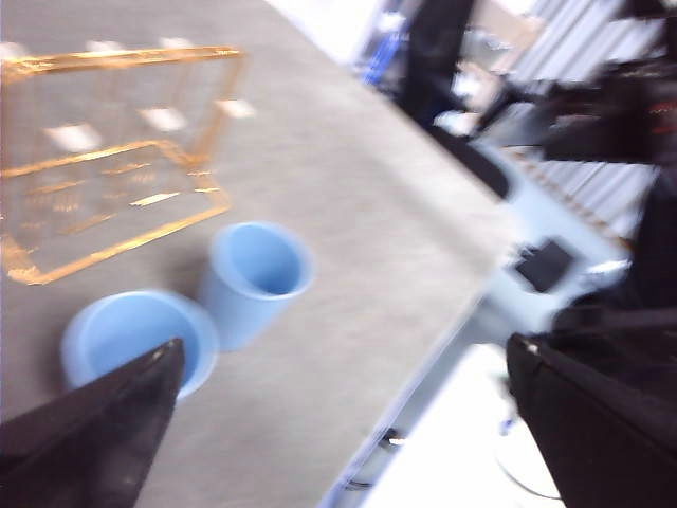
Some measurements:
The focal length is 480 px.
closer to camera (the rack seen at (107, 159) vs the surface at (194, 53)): the surface at (194, 53)
